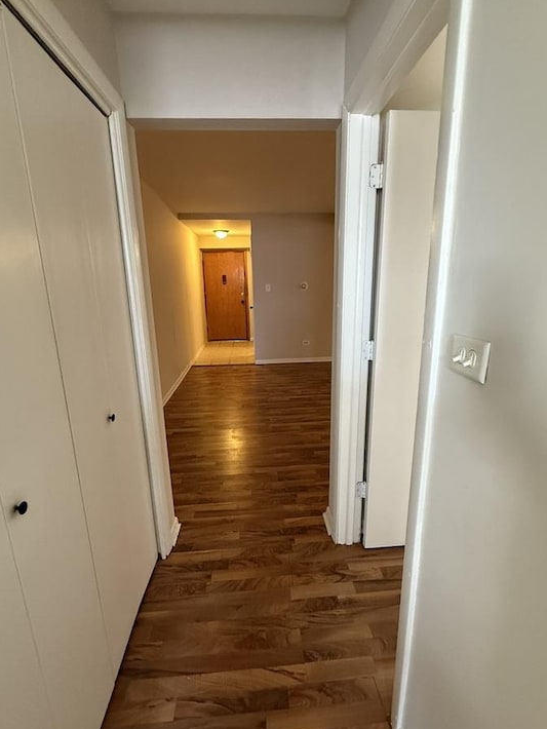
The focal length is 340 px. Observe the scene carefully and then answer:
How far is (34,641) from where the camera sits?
0.80 m

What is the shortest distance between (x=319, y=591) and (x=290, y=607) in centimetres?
16

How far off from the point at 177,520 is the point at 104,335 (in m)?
1.29

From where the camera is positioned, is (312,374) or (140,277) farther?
(312,374)

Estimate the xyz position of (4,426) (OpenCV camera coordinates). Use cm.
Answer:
(-59, 14, 75)

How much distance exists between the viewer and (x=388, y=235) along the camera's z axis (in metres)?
1.50

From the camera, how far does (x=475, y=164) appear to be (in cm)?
65

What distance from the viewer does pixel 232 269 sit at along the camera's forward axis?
828 centimetres

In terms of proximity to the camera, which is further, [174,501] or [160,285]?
[160,285]

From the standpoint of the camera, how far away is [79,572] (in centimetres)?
102

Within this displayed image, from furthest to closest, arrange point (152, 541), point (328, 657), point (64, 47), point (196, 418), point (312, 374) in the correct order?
point (312, 374) → point (196, 418) → point (152, 541) → point (328, 657) → point (64, 47)

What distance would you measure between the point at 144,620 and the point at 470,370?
167 cm

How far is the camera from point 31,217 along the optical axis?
88 cm

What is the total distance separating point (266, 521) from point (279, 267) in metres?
4.28

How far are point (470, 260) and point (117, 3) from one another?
170 cm

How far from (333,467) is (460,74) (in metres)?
1.70

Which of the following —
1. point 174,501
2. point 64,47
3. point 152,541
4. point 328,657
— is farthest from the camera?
point 174,501

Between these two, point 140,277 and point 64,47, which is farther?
point 140,277

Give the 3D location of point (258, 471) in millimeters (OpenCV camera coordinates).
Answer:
(-115, 827, 2609)

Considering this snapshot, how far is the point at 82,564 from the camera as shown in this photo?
1.04 metres

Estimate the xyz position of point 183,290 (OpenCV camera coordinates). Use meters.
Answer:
(-1.47, -1.21, 5.59)

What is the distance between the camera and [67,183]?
1056 millimetres

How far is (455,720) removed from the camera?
0.76 metres
